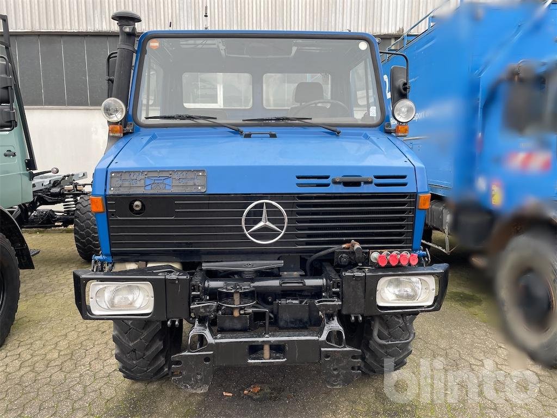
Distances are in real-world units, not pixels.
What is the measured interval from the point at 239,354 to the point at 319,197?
998 mm

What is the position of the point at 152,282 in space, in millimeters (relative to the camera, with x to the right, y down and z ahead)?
(-692, 400, 2189)

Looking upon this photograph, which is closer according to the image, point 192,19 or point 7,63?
point 7,63

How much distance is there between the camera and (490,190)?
177 inches

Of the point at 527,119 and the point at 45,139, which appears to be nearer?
the point at 527,119

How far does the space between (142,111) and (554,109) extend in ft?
11.5

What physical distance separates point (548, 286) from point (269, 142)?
2601mm

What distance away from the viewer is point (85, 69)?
31.3ft

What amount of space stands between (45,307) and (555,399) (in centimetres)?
485

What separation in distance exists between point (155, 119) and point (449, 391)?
2937 millimetres

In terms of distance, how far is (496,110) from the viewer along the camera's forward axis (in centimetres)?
431

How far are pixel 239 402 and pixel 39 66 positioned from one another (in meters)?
9.79

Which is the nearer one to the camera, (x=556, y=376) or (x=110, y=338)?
(x=556, y=376)

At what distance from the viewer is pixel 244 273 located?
93.6 inches

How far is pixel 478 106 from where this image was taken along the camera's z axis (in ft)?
14.9

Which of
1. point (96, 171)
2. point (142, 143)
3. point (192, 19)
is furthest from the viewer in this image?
point (192, 19)

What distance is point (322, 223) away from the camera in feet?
7.93

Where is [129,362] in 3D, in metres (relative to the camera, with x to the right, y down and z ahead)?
(-0.97, 0.99, 2.60)

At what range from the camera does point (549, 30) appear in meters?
4.03

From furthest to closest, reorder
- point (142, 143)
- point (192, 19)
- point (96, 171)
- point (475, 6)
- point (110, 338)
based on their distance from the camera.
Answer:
point (192, 19) > point (475, 6) > point (110, 338) > point (142, 143) > point (96, 171)

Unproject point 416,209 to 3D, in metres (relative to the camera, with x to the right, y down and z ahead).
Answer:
(0.85, 0.01, 2.47)

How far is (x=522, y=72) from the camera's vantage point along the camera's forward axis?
12.8 feet

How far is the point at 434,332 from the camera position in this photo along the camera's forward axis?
12.5ft
